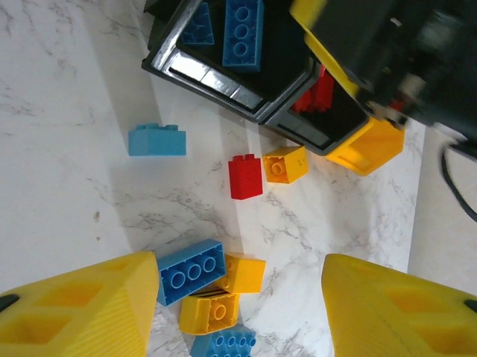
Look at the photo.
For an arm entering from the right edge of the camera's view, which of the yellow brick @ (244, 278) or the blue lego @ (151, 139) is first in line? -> The yellow brick.
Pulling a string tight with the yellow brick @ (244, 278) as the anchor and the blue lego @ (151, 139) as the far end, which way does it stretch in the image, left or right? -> Left.
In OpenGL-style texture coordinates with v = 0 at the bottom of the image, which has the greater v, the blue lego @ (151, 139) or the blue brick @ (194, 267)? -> The blue lego.
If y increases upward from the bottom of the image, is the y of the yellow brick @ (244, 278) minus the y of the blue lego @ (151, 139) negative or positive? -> Negative.
